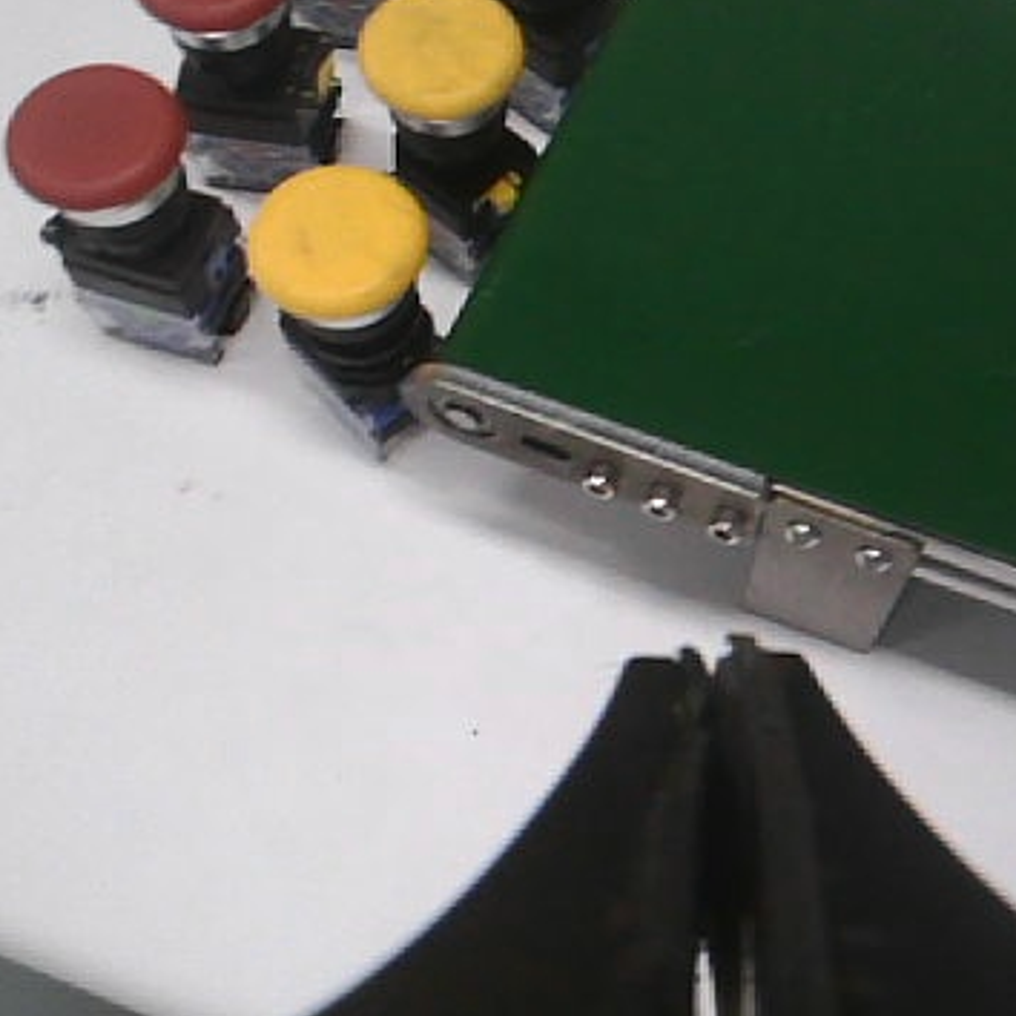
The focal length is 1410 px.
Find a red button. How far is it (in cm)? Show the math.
Position in the image: (99, 130)
Edges: (7, 139), (185, 139)
Size in the image = 185 - 7 = 178 px
True size ~ 3.7 cm
Depth = focal length * true size / size in the image = 1410 * 3.7 / 178 = 29.3 cm
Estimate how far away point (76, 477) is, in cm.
35.5
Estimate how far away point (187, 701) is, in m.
0.333
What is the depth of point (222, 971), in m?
0.309
